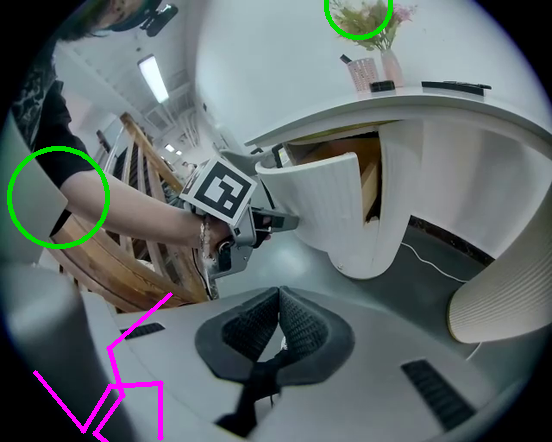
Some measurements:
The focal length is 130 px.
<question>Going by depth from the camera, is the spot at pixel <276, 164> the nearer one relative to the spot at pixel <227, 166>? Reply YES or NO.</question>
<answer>NO</answer>
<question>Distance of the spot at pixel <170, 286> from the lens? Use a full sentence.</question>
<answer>Along the camera's viewing axis, the spot at pixel <170, 286> is 0.509 m out.</answer>
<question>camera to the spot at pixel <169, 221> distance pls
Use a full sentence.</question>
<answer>From where the picture was taken, the spot at pixel <169, 221> is about 0.157 m away.</answer>
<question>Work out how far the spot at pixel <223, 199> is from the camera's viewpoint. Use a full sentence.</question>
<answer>Looking through the camera, the spot at pixel <223, 199> is about 0.153 m away.</answer>
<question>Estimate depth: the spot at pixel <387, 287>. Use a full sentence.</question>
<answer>The spot at pixel <387, 287> sits 0.490 m from the camera.</answer>
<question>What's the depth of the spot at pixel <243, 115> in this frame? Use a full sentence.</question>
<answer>The camera is separated from the spot at pixel <243, 115> by 1.349 m.</answer>
